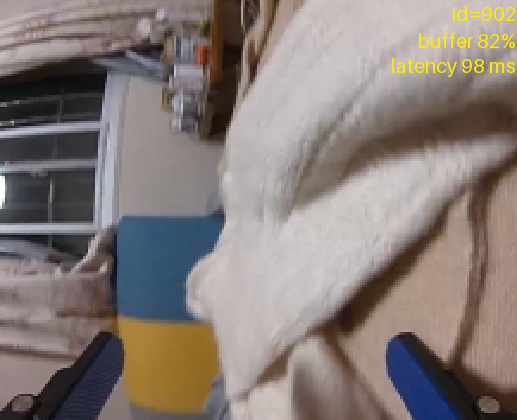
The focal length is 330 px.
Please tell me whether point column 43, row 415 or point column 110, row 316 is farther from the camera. point column 110, row 316
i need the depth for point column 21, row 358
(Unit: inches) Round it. I'd estimate 44 in.
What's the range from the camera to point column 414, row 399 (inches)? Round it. The depth is 3 in.
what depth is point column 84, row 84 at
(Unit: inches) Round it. It's roughly 60 in from the lens.
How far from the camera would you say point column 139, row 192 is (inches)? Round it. Somewhere near 57 in.
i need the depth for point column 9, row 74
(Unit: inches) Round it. Somewhere near 49 in.
